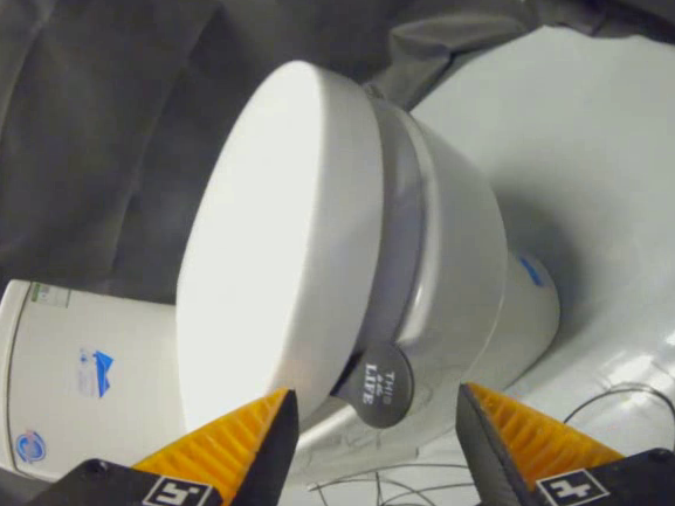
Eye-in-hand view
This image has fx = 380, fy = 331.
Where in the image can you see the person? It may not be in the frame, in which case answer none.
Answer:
none
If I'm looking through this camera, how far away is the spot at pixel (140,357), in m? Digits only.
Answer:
0.480
